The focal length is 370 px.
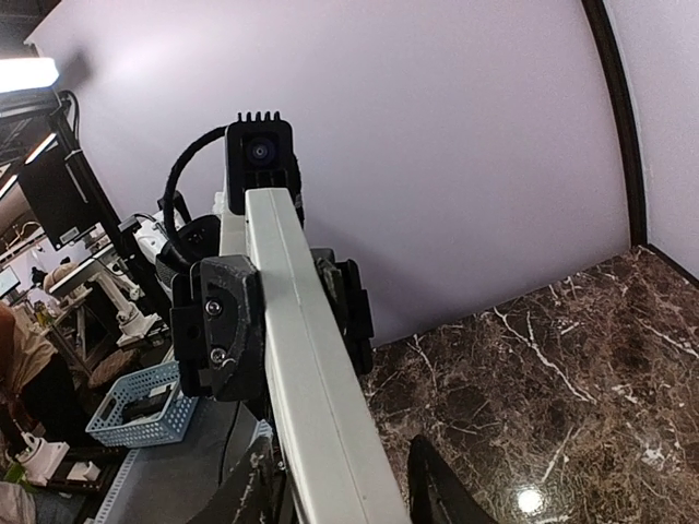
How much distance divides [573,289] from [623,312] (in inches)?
4.53

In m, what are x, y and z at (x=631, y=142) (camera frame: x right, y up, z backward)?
(0.546, 0.225, -0.526)

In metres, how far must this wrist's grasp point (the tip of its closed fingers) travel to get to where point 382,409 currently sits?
0.515

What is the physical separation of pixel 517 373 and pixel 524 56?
51.7cm

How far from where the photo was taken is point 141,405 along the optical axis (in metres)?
0.824

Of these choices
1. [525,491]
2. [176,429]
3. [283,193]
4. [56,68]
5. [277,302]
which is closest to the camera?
[277,302]

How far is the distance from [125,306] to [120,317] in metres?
0.051

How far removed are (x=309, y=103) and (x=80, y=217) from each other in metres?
0.609

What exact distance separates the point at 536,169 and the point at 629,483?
0.520 m

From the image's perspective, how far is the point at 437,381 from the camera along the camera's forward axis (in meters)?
0.572

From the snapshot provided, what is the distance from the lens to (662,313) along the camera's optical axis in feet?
1.427

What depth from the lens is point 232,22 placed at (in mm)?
513

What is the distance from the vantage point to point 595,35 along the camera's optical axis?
18.46 inches

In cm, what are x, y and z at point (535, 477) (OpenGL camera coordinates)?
(23.5, -25.6, -35.4)

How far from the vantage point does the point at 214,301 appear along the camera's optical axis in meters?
0.158

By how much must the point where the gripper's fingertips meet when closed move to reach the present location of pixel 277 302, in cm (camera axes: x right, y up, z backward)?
(-1.8, 4.0, -1.2)

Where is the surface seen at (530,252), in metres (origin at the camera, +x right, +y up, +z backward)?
(0.369, 0.020, -0.660)

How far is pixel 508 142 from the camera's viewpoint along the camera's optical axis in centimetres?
57.8

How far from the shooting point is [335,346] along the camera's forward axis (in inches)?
3.74

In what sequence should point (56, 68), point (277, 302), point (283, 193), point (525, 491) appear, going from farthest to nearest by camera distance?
point (56, 68) → point (525, 491) → point (283, 193) → point (277, 302)

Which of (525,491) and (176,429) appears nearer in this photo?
(525,491)

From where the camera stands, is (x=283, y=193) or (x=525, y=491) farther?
(x=525, y=491)

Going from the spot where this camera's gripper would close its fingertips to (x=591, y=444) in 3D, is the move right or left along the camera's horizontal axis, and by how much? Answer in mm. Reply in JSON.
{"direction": "right", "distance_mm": 308}

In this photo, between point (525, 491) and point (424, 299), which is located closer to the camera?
point (525, 491)

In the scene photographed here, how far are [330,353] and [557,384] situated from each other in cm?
49.7

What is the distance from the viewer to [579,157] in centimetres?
57.7

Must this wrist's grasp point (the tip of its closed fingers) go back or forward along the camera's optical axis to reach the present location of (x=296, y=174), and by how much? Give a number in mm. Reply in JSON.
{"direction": "forward", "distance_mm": 105}
